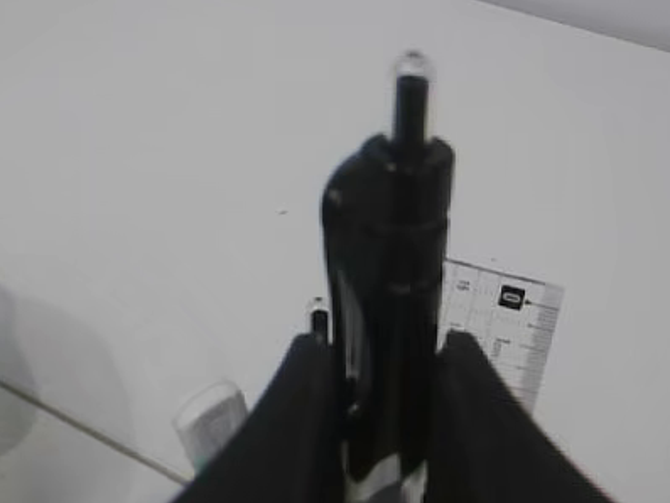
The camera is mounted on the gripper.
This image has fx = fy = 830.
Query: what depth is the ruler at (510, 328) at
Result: 0.179 meters
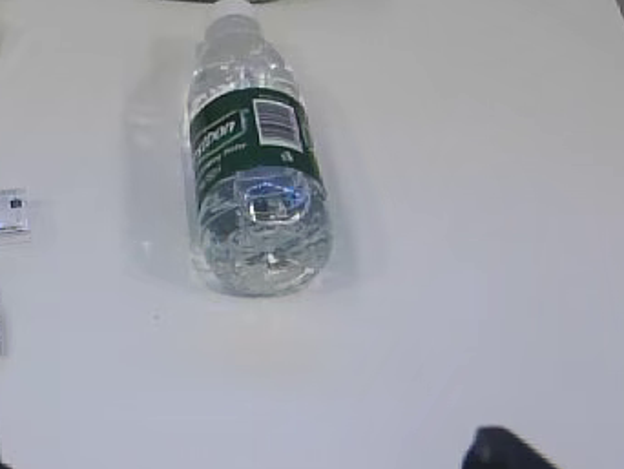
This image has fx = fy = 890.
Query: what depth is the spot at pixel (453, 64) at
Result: 0.553 meters
